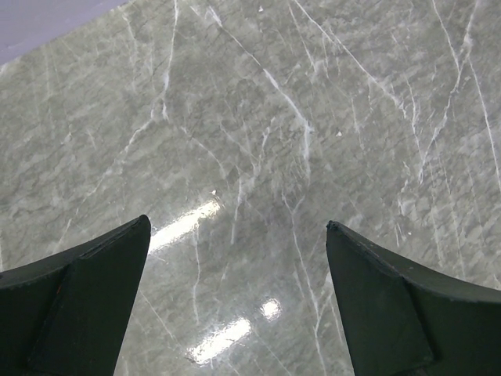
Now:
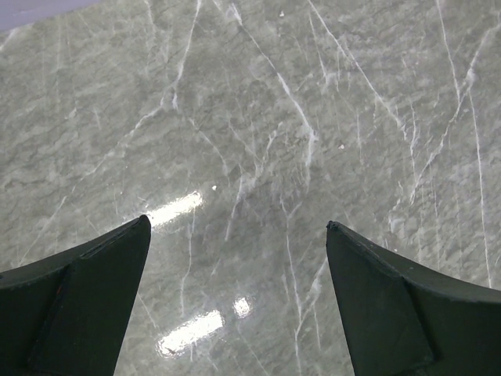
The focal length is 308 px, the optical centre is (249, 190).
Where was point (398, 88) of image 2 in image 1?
[390, 65]
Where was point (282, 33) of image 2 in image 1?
[263, 28]
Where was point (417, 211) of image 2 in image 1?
[428, 190]
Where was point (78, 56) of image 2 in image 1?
[66, 81]
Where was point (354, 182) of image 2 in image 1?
[356, 168]
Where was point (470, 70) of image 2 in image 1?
[467, 36]
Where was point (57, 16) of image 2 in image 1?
[42, 45]
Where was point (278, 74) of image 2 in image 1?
[264, 69]
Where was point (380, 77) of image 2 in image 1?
[370, 58]
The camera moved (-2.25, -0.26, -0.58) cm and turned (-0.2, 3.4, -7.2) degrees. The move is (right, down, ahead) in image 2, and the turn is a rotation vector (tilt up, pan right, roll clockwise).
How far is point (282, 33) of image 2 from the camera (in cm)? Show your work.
Match in image 1: (263, 28)
Lens distortion: small
Without the rotation = (263, 28) rotated by (0.2, -3.4, 7.2) degrees = (265, 29)
Disparity in x = 265 - 282 = -17 px
Pixels from centre = 265 - 249 = 16 px
Depth = (focal length * move right - pixels from centre * move ahead) / disparity = (308 * (-2.25) - 16 * (-0.58)) / (-17) = (-693 - (-9.28)) / (-17) = -683.72 / (-17) = 40.2 cm
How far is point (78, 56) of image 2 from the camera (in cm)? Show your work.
Match in image 1: (66, 81)
Lens distortion: small
Without the rotation = (66, 81) rotated by (0.2, -3.4, 7.2) degrees = (56, 52)
Disparity in x = 56 - 78 = -22 px
Pixels from centre = 56 - 249 = -193 px
Depth = (focal length * move right - pixels from centre * move ahead) / disparity = (308 * (-2.25) - (-193) * (-0.58)) / (-22) = (-693 - 111.94) / (-22) = -804.94 / (-22) = 36.6 cm
